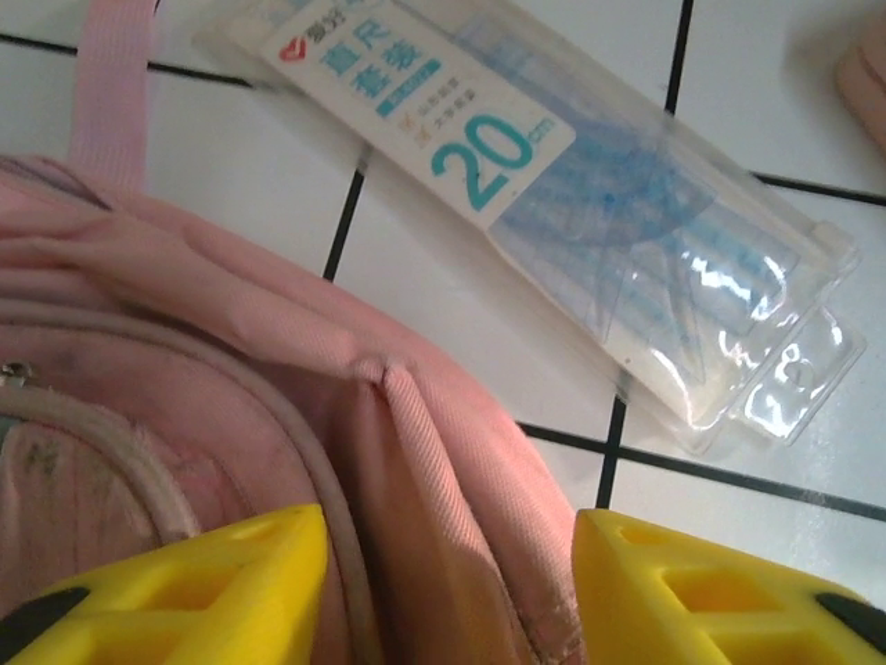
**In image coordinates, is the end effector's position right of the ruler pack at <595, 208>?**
No.

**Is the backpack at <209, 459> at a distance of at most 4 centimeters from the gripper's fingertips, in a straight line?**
No.

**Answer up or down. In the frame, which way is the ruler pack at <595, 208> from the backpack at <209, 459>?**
Up.

